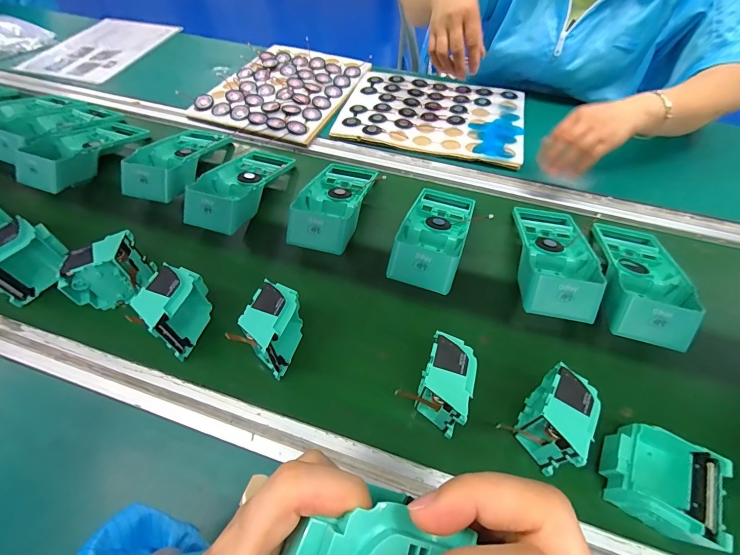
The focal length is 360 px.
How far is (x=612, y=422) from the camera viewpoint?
0.35 metres

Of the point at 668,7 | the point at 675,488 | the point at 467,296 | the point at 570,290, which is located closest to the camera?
the point at 675,488

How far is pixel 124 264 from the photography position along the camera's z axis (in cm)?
39.9

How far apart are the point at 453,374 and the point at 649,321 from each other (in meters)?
0.24

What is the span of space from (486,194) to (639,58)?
401mm

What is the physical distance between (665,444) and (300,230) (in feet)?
1.43

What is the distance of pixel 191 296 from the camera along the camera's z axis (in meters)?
0.40

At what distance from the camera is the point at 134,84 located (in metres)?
0.81

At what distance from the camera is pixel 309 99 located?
66.9 cm

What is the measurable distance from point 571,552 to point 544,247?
411 mm

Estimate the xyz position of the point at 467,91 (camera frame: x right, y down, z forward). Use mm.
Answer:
(191, -367, 700)

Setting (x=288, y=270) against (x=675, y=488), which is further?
(x=288, y=270)

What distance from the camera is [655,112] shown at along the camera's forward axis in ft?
1.63

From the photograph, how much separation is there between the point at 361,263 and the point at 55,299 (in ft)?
1.24

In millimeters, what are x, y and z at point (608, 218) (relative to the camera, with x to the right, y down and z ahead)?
(346, -86, 516)

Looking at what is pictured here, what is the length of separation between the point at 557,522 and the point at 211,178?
1.759 feet

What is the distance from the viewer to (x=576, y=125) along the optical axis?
49.0cm

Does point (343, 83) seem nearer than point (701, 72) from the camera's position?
No

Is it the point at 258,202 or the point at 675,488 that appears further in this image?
the point at 258,202

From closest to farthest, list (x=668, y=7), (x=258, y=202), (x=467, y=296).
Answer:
(x=467, y=296)
(x=258, y=202)
(x=668, y=7)

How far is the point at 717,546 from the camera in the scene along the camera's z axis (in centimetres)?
27.4

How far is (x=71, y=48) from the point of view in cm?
81.2

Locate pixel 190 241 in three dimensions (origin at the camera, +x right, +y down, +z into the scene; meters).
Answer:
(-0.249, -0.050, 0.493)
